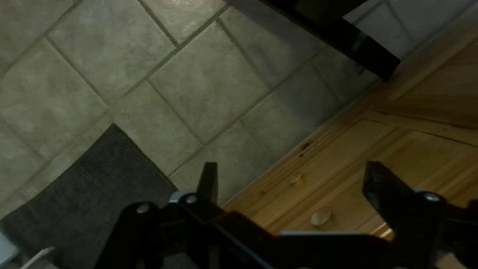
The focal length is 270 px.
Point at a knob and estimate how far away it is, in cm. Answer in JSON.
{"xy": [320, 216], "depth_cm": 52.5}
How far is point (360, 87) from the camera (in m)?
0.90
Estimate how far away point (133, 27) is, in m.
0.94
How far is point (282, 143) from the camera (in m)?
0.99
